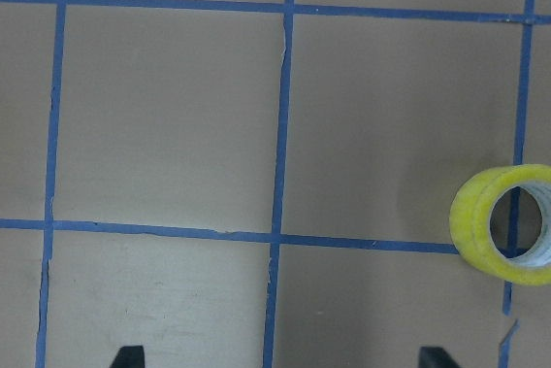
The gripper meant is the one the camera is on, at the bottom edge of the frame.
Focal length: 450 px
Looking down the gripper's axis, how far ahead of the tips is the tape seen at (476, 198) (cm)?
Approximately 25.0cm.
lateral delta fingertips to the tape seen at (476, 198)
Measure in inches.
Estimate: 7.9in right.
